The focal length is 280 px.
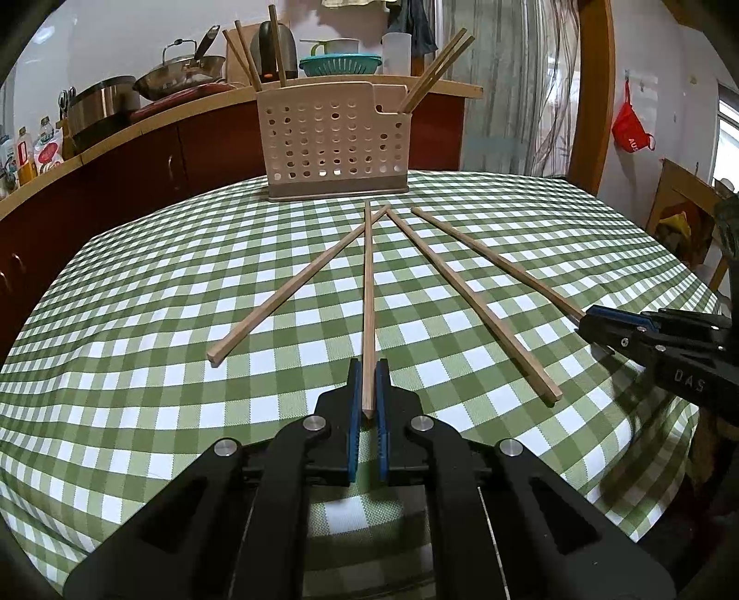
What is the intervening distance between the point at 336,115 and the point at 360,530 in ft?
1.161

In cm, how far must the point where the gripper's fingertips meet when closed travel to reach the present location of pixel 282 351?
5.2

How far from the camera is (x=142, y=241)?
28.1cm

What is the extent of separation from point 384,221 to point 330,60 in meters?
0.787

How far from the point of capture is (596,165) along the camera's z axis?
4.354 ft

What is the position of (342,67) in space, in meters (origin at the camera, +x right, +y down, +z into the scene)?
(-0.084, -0.740, 0.692)

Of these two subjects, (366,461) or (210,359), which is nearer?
(366,461)

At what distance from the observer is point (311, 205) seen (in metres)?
0.320

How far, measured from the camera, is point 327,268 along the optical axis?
0.215 meters

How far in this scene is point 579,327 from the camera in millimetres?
156

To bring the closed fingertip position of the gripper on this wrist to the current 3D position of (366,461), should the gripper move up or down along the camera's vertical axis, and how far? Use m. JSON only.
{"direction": "down", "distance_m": 0.033}

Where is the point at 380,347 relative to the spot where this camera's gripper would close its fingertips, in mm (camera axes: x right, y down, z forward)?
(6, -8, 23)

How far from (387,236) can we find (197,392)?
0.198m

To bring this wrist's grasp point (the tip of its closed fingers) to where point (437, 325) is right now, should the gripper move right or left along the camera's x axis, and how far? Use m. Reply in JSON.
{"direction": "right", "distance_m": 0.041}

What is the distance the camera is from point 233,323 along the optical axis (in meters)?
0.167

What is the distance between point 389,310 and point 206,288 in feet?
0.463

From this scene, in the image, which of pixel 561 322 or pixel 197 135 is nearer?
pixel 561 322

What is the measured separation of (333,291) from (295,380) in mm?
73

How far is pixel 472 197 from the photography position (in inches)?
13.63

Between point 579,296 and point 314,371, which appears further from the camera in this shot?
point 579,296

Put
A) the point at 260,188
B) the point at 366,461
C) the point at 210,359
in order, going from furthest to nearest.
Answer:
1. the point at 260,188
2. the point at 210,359
3. the point at 366,461

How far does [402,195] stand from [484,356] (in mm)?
253

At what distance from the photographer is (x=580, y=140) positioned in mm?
1406

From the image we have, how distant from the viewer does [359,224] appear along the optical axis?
0.896ft

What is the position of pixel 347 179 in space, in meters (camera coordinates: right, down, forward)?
(-0.026, -0.145, 0.327)

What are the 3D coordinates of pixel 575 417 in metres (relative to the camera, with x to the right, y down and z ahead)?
(0.107, 0.062, 0.109)

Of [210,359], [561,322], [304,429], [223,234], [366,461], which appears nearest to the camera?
[304,429]
